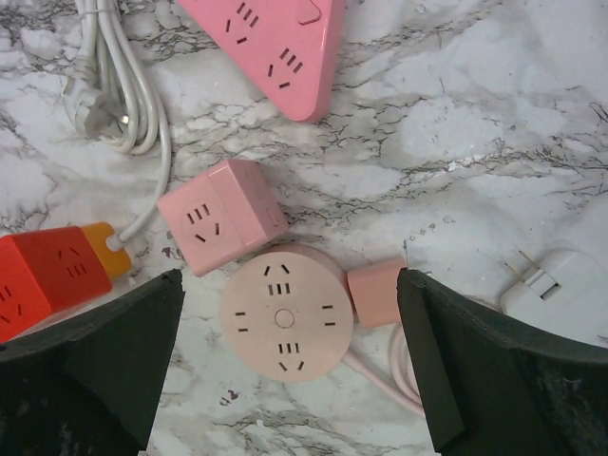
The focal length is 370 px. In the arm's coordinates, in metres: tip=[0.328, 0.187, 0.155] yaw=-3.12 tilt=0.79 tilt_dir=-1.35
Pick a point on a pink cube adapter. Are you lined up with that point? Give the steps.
Pink cube adapter: at (224, 213)
Spot straight below the gripper: (336, 237)
Gap right in the picture ≈ -0.063 m
Gap up in the picture ≈ 0.022 m
Picture right, in the arm's axes = (cos(yaw), sin(yaw)) = (cos(-3.12), sin(-3.12)) = (-1.000, -0.022)
Picture up, in the arm's axes = (-sin(yaw), cos(yaw)) = (0.022, -1.000)
Move = gap right * picture right + gap up * picture up = -0.063 * (-1.000, -0.022) + 0.022 * (0.022, -1.000) = (0.063, -0.021) m
Goal = tip + move = (0.328, 0.187) + (0.063, -0.021) = (0.391, 0.166) m
Distance to move = sqrt(0.063^2 + (-0.021)^2) = 0.066 m
Lined up (within 0.02 m)? 0.066 >= 0.02, so no
